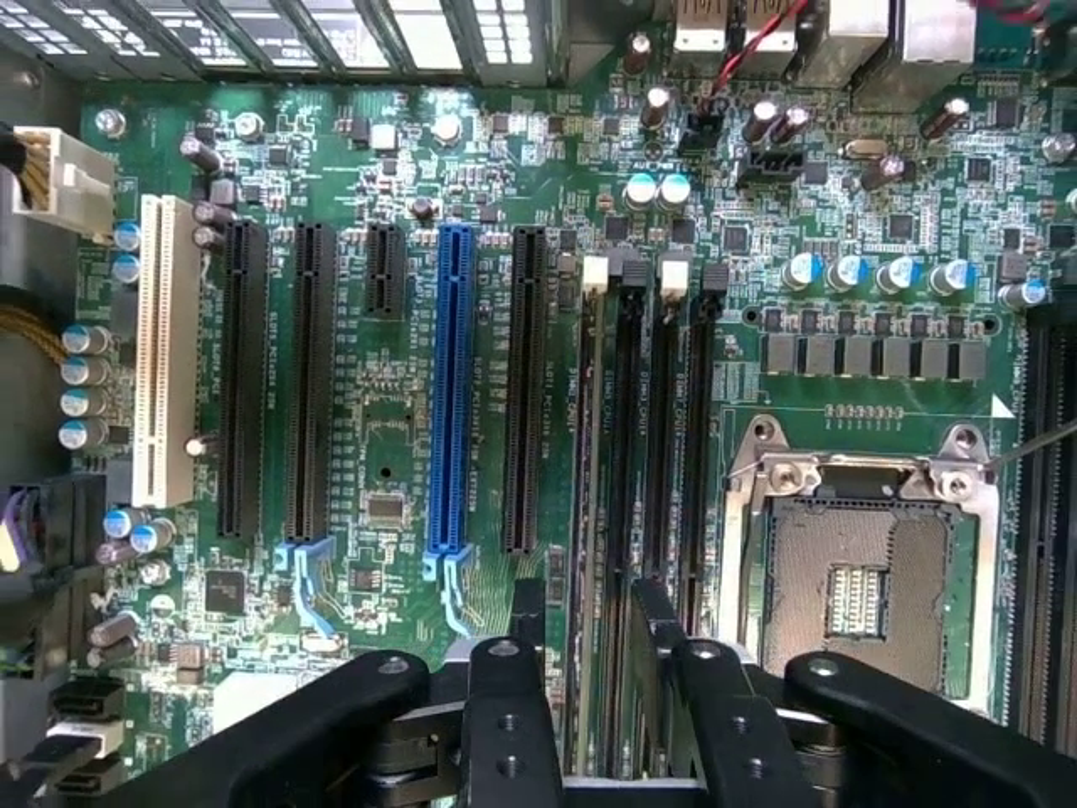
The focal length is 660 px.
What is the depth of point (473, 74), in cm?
18.5
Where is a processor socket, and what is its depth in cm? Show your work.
Location: (859, 590)
Endpoints: (721, 546), (996, 569)
Apparent size = sqrt((996 - 721)^2 + (569 - 546)^2) = 276 px
True size ≈ 7.7 cm
Depth = focal length * true size / apparent size = 660 * 7.7 / 276 = 18.4 cm
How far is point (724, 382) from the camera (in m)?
0.187
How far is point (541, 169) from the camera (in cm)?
18.9
